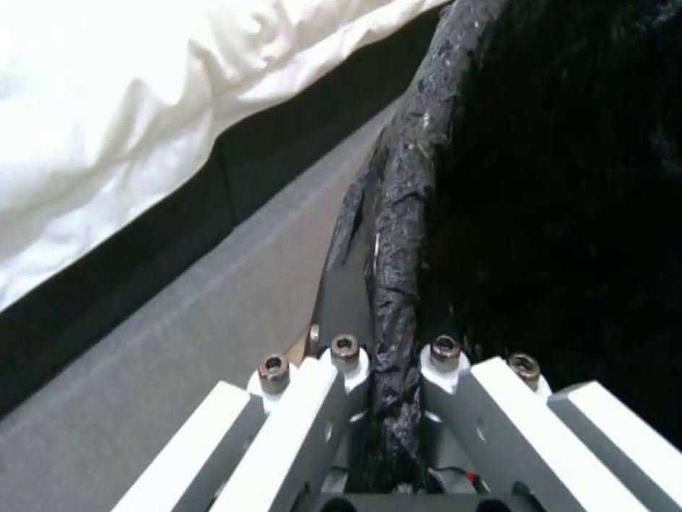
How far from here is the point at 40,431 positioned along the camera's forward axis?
32.1 cm

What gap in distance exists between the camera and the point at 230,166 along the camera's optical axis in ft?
1.350

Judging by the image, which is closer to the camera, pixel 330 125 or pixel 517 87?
pixel 517 87

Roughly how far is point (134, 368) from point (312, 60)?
319mm

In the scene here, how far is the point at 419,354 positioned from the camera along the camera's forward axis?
9.2 centimetres

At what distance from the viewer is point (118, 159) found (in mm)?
273

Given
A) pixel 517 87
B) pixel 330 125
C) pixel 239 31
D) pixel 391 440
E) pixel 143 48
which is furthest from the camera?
pixel 330 125

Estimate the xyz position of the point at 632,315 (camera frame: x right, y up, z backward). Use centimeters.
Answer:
(16.3, -2.5, -19.5)

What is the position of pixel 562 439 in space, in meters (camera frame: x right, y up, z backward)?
(0.041, -0.025, -0.064)

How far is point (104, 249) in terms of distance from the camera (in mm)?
318

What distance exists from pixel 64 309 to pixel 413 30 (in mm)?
609

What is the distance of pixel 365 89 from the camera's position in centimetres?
58.9

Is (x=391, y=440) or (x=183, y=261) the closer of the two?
(x=391, y=440)

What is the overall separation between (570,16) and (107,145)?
28.9cm

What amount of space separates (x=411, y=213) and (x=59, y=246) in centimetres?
28.2

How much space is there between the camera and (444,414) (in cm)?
8.6

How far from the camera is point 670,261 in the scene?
0.182 m

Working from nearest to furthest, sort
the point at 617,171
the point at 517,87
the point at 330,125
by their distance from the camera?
the point at 517,87 < the point at 617,171 < the point at 330,125

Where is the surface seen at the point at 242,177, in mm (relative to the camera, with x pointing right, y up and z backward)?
(-120, 72, -432)

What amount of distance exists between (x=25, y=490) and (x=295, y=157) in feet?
1.285

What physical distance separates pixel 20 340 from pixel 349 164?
1.455ft

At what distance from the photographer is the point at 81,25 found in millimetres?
227

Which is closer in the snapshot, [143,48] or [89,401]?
[143,48]
